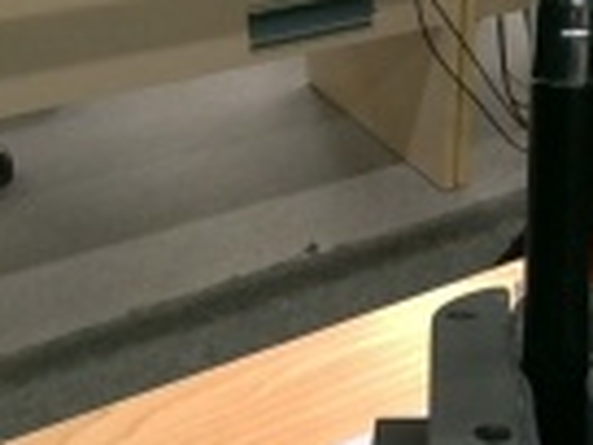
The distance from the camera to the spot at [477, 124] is 5.8 feet.
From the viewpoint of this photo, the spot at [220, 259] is 5.4 feet away.
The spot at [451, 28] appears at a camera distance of 5.3 feet.
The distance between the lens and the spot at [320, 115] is 6.8 feet.
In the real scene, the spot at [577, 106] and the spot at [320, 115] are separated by 6.6 feet, point to point.
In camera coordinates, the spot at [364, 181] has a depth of 6.0 feet.
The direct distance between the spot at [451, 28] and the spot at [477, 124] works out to 0.7 feet.
